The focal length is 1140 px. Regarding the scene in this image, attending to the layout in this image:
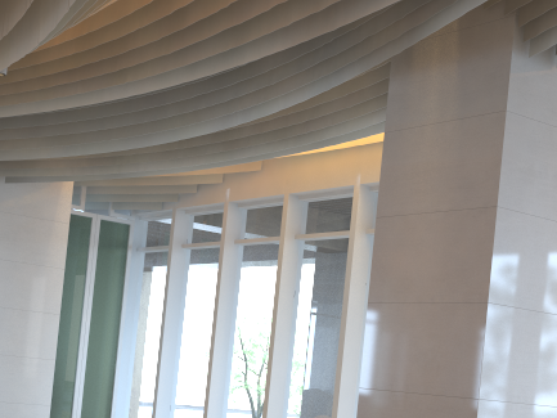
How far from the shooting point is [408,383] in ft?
25.4

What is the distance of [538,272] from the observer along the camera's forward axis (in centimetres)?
753

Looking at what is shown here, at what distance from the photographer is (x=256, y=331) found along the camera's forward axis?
14346 mm

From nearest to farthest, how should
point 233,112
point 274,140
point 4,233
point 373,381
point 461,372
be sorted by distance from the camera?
point 461,372
point 373,381
point 233,112
point 274,140
point 4,233

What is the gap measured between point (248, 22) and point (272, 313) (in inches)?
251

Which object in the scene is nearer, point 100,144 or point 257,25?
point 257,25

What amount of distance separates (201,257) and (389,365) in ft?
26.4

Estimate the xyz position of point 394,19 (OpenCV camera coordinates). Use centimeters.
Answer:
(77, -123, 772)

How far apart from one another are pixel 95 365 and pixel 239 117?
722cm

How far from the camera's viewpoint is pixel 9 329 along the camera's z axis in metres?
15.4

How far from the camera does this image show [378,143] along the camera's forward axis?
1255 cm

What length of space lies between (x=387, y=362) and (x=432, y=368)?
1.60 feet

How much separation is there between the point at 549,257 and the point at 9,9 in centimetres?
434

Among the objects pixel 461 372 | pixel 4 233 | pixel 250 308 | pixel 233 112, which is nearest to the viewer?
pixel 461 372

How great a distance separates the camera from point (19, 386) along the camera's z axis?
1546 cm

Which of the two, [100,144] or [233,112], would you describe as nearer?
[233,112]

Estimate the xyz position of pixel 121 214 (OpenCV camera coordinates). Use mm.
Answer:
(-2267, 99, 17005)

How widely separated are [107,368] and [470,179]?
33.3ft

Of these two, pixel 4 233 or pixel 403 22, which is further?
pixel 4 233

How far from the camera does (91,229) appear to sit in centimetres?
1673

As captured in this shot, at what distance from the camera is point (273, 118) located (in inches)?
447

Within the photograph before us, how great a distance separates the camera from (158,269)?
54.9 feet

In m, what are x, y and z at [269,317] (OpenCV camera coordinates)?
(-0.11, 1.34, 14.16)
